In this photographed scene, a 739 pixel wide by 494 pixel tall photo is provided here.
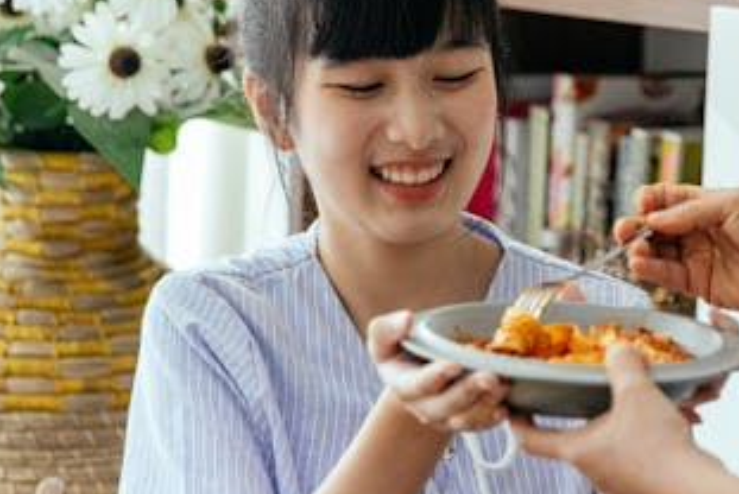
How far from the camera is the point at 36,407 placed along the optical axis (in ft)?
7.32

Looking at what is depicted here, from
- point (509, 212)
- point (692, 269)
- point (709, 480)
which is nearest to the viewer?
point (709, 480)

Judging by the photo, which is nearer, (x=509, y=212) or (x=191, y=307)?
(x=191, y=307)

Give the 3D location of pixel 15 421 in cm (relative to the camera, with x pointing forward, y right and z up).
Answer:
(223, -36, -18)

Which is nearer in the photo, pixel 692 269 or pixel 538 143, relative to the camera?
pixel 692 269

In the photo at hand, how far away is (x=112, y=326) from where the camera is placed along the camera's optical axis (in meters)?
2.26

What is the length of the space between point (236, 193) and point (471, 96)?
159 cm

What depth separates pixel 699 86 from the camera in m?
2.64

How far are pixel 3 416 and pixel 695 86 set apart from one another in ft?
3.14

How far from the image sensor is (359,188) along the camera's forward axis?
1596 millimetres

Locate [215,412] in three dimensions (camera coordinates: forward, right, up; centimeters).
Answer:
(158, -11, -12)

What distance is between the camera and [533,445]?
1171 millimetres

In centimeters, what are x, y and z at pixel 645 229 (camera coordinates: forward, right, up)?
(158, 21, 1)

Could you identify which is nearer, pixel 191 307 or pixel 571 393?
pixel 571 393

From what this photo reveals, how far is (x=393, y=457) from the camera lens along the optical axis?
1384mm

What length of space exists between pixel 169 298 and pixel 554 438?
0.54 m

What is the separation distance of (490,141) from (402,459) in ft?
1.10

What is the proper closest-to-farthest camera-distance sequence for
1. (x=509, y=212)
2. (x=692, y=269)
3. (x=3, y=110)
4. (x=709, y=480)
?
(x=709, y=480)
(x=692, y=269)
(x=3, y=110)
(x=509, y=212)

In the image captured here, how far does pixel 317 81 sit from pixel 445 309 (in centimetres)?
32

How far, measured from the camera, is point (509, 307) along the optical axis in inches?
54.6

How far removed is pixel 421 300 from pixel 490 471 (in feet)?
0.51

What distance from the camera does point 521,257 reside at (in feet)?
5.66

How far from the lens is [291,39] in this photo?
164 centimetres
